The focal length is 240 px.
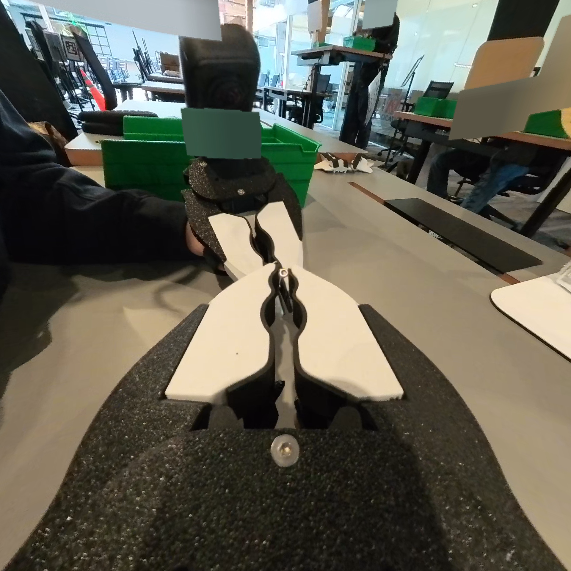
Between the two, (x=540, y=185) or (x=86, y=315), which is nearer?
(x=86, y=315)

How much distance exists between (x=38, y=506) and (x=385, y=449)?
17.5cm

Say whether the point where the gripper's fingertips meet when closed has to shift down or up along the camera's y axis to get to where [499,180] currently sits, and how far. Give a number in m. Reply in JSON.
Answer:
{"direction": "up", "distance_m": 0.658}

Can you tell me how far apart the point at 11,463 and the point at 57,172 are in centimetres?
26.1

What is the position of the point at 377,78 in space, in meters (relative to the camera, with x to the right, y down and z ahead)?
(1.013, -2.280, 2.637)

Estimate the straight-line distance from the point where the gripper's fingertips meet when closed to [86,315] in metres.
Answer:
0.190

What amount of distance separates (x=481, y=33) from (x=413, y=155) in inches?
59.55

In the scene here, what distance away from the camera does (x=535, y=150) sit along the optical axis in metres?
1.190

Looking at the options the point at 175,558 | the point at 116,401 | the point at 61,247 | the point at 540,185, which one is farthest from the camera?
the point at 540,185

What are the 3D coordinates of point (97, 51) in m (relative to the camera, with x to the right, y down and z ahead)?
(-2.938, -3.674, 3.754)

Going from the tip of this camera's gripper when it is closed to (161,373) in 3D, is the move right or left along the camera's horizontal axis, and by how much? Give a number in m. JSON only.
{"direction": "left", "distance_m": 0.035}

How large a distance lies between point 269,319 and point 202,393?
42mm

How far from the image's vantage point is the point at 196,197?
19.0 centimetres

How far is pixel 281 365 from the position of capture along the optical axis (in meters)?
0.189

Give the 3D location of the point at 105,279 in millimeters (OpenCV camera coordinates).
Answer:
(-185, -6, 246)

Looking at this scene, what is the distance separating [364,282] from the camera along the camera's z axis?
11.04 inches

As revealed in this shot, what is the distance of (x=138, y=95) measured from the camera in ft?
8.912

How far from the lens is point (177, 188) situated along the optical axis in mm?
329

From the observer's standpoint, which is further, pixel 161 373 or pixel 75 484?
pixel 161 373

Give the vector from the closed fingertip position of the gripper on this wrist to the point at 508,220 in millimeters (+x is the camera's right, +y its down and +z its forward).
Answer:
(1943, -555, 1948)

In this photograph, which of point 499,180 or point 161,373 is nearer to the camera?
point 161,373

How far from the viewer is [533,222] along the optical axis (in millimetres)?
1473

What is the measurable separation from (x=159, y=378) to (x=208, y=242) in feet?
0.408

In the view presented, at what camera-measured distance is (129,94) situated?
2.608 metres

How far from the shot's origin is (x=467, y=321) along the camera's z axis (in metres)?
0.244

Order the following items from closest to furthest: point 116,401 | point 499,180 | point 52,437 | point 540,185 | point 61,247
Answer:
point 116,401 < point 52,437 < point 61,247 < point 499,180 < point 540,185

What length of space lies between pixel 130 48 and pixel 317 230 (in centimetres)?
558.9
